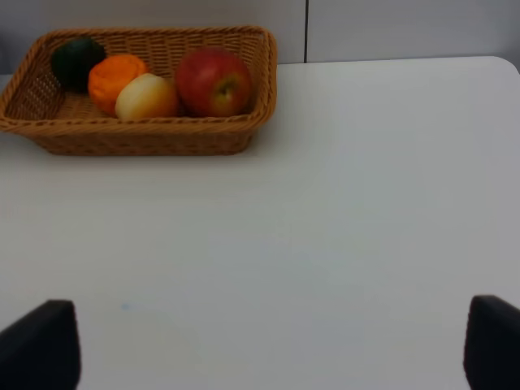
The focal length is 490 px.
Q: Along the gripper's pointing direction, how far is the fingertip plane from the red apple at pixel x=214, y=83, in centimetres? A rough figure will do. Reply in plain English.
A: The approach depth from the fingertips to the red apple at pixel x=214, y=83 is about 43 cm.
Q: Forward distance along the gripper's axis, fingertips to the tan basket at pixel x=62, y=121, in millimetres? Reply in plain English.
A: The approach depth from the fingertips to the tan basket at pixel x=62, y=121 is about 396 mm.
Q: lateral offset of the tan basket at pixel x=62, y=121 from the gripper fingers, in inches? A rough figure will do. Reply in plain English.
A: With respect to the gripper tips, the lateral displacement of the tan basket at pixel x=62, y=121 is 8 in left.
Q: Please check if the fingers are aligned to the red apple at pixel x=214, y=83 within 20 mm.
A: no
